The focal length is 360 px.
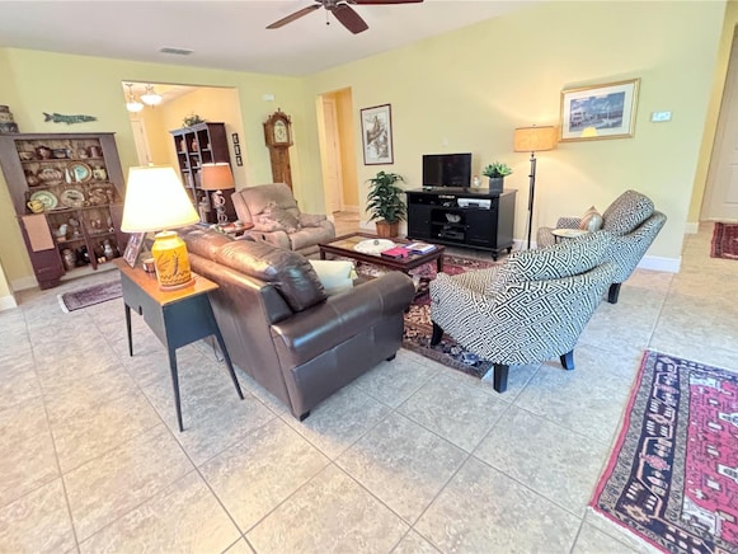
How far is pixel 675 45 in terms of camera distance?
320 cm

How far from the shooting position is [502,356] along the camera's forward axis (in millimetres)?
1900

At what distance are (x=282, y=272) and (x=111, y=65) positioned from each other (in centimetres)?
468

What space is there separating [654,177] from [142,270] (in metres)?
4.35

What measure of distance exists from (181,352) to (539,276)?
2347 mm

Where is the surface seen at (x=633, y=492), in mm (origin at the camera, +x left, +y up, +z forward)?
(-996, -814, 1410)

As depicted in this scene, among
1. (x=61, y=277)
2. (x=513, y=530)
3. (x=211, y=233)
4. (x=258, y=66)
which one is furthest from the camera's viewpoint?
(x=258, y=66)

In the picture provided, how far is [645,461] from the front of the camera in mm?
1535

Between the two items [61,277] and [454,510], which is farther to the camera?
[61,277]

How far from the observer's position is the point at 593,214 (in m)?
3.05

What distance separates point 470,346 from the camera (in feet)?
6.62

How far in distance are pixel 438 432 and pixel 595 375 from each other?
3.43 feet

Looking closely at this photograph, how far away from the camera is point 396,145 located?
535 cm

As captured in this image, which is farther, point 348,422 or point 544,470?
point 348,422

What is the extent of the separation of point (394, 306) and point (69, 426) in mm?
1842

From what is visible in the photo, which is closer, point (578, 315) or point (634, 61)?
point (578, 315)

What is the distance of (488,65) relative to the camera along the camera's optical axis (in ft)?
13.8

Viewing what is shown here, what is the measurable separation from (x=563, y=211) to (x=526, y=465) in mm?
3363

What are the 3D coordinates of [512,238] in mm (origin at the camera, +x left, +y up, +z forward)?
(-1751, 476, 4521)

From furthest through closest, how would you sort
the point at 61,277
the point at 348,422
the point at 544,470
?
the point at 61,277, the point at 348,422, the point at 544,470

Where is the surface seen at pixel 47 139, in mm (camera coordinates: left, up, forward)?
(3640, 1559, 3984)

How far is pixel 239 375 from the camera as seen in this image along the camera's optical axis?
2.27 m

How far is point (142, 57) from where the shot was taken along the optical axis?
4.41 m
